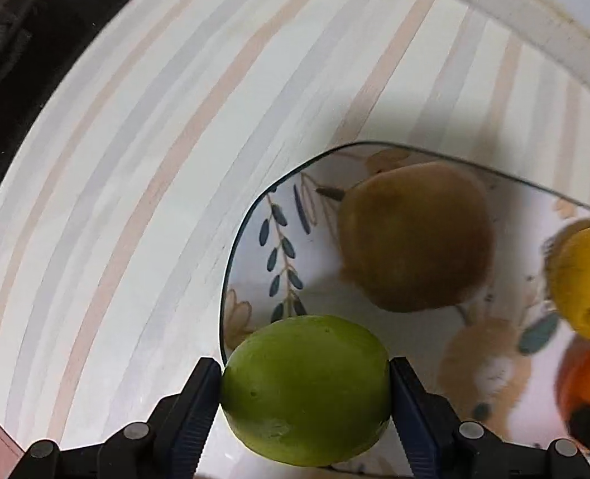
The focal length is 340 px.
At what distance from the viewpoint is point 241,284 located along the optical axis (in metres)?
0.150

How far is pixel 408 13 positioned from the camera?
208 mm

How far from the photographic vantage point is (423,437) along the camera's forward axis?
2.70 inches

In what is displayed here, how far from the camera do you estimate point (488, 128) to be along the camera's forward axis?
0.189m

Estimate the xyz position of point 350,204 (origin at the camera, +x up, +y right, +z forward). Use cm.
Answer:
(1.4, 2.1, 12.9)

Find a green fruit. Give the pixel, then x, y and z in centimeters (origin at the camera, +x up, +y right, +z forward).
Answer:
(306, 391), at (-4.3, 0.3, 9.0)

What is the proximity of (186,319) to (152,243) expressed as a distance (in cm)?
4.7

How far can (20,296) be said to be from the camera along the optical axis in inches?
7.03

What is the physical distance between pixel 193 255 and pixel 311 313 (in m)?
0.070

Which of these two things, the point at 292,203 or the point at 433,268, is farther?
the point at 292,203

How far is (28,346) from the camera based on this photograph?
0.172 meters

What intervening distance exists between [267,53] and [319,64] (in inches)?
1.38

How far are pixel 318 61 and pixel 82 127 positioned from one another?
16.6 cm

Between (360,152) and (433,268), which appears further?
(360,152)

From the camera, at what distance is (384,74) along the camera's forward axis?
197 millimetres

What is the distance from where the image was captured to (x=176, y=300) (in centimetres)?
17.5

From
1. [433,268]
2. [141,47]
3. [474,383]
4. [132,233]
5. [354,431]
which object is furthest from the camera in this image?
[141,47]

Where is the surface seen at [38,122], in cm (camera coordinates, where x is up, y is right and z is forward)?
(9.8, -19.9, 20.2)
